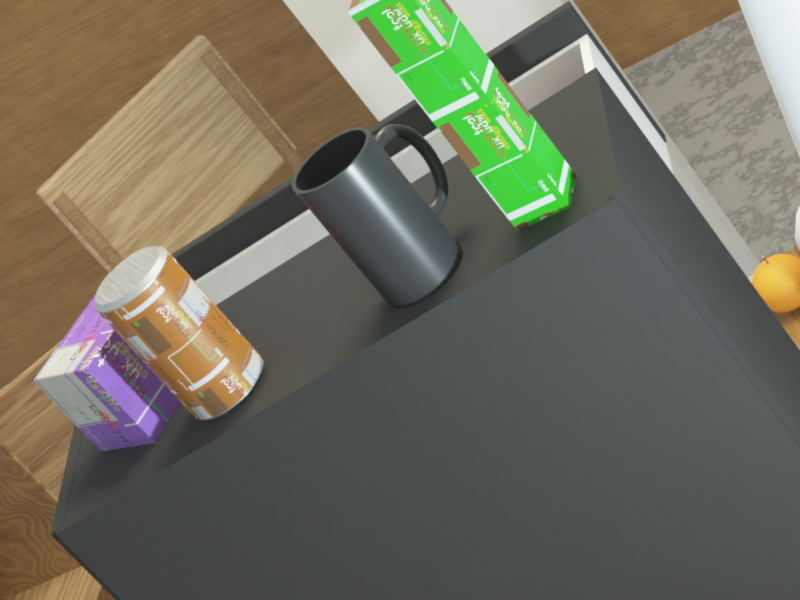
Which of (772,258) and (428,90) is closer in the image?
(428,90)

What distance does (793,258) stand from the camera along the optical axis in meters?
2.107

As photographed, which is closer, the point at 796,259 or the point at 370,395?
the point at 370,395

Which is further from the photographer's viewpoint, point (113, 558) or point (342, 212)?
point (113, 558)

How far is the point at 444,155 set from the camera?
177.5 centimetres

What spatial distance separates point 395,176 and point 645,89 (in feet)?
10.376

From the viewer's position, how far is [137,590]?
156.4cm

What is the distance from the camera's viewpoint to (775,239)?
12.344ft

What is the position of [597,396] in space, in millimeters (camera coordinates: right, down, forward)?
(140, 69, 1475)

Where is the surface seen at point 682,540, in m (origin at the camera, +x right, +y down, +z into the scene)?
(0.210, 0.179, 1.543)

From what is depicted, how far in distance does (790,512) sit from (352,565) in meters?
0.327

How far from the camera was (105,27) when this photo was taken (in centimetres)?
480.1

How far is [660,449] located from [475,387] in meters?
0.145

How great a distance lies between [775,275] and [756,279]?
0.077ft

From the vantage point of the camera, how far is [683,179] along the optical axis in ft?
9.753

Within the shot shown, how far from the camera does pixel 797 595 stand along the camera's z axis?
1.571 meters

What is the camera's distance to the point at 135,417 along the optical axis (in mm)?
1537
